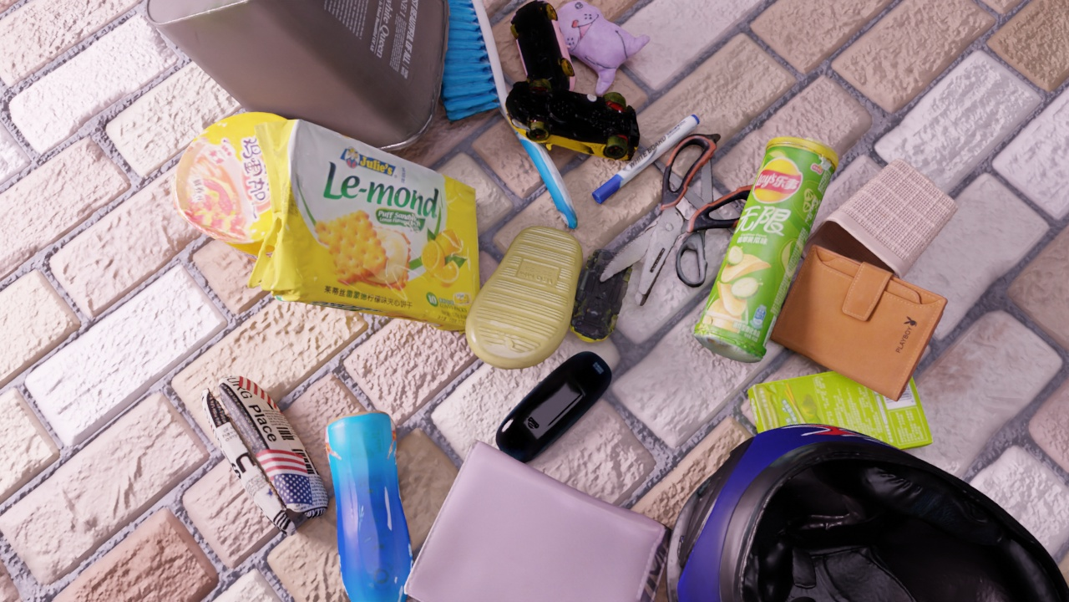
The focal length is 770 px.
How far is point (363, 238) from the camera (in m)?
0.679
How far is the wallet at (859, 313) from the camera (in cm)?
72.2
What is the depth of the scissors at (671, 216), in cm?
79.6
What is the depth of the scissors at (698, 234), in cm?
81.4
